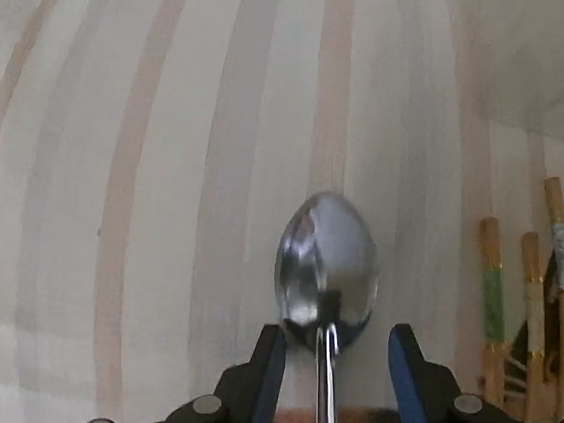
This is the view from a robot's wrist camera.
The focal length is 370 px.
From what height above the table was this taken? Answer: 13.3 cm
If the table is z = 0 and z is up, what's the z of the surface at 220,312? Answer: 0.0 cm
